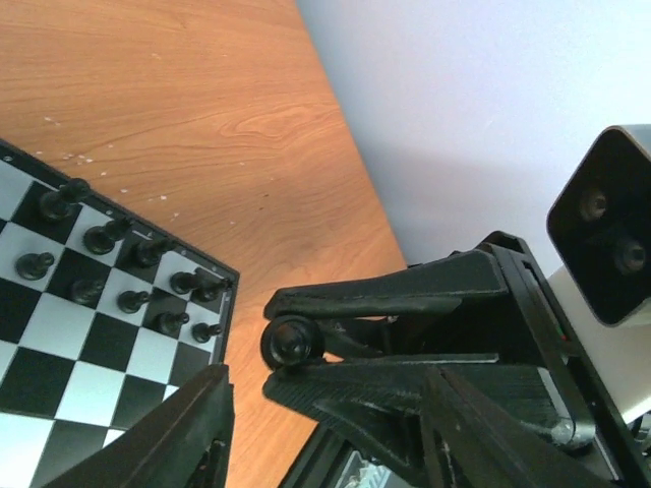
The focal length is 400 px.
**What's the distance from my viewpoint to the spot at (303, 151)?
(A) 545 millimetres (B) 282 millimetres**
(A)

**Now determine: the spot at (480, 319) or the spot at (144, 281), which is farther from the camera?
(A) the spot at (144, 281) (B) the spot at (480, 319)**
(A)

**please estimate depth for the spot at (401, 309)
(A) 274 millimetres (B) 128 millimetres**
(B)

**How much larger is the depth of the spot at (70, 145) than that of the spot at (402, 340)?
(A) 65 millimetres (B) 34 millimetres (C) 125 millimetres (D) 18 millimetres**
(C)

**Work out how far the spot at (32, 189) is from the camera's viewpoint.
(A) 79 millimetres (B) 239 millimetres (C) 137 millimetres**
(B)

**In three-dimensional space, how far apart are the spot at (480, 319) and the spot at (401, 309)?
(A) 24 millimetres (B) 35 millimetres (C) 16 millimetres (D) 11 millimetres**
(B)

